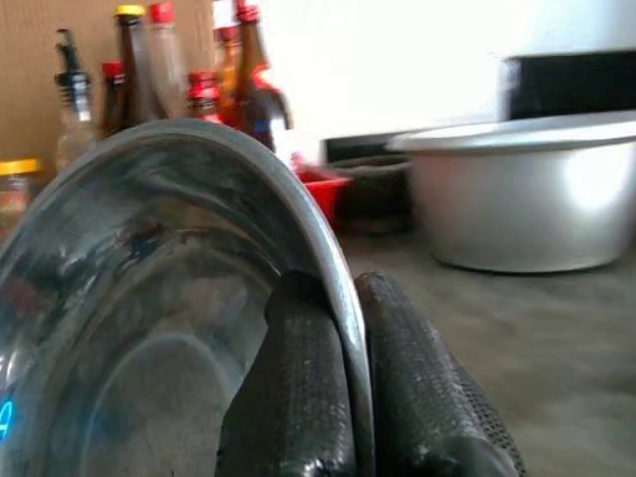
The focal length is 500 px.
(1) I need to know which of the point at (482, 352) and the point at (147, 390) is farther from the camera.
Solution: The point at (482, 352).
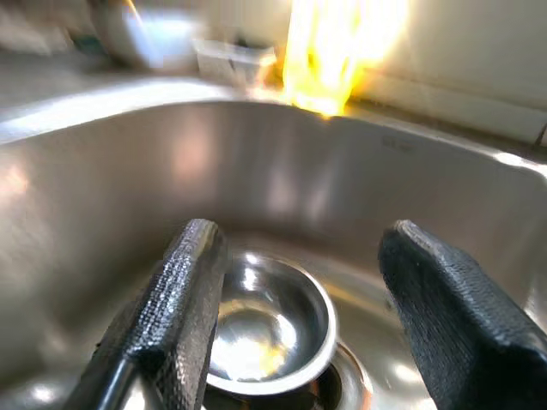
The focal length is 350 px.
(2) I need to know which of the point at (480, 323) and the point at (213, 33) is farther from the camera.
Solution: The point at (213, 33).
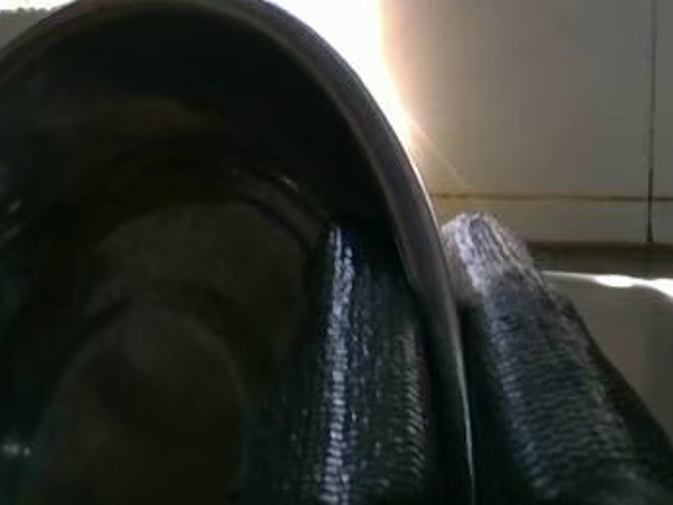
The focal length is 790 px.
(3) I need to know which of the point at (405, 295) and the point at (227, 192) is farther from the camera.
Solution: The point at (227, 192).
